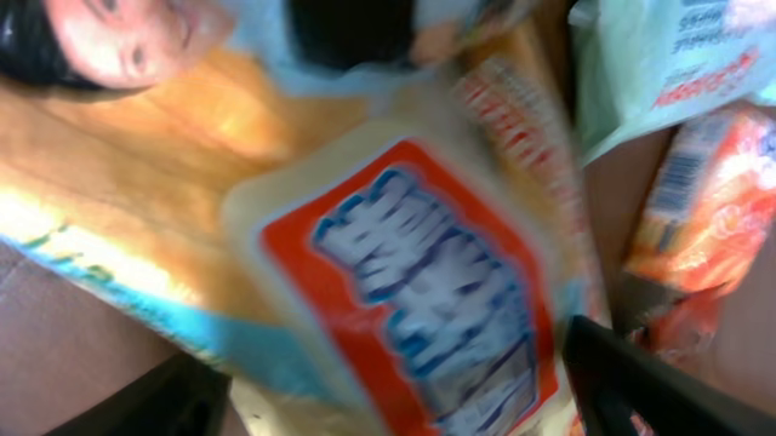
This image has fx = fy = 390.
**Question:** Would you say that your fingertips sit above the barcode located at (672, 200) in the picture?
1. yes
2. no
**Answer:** 2

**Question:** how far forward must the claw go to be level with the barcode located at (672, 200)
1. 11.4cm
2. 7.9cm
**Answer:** 2

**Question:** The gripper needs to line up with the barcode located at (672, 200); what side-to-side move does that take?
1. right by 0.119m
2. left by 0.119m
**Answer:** 1

